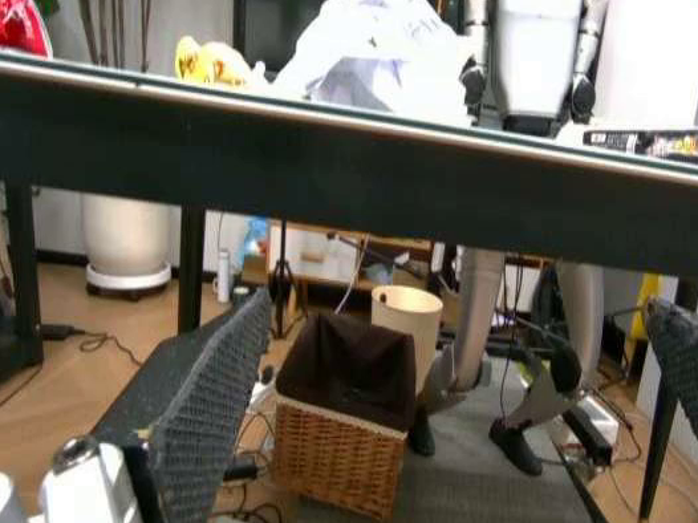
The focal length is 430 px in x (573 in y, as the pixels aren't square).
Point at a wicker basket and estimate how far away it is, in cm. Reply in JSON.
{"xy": [339, 459], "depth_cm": 100.0}
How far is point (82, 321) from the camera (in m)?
1.95
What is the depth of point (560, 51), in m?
1.04
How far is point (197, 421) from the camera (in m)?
0.08
